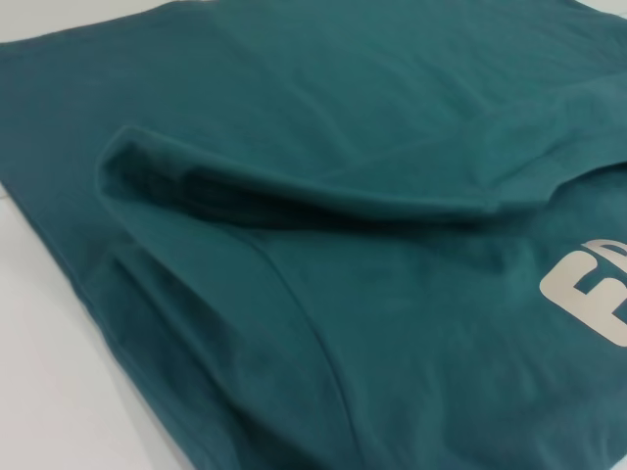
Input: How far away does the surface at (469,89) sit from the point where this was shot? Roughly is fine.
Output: 420 mm
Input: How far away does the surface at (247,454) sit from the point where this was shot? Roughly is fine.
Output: 208 mm
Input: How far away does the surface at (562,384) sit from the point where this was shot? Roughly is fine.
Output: 230 mm
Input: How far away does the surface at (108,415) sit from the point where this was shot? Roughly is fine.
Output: 220 mm
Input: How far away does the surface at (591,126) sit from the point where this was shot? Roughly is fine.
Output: 399 mm
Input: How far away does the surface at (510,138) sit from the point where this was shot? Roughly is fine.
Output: 379 mm
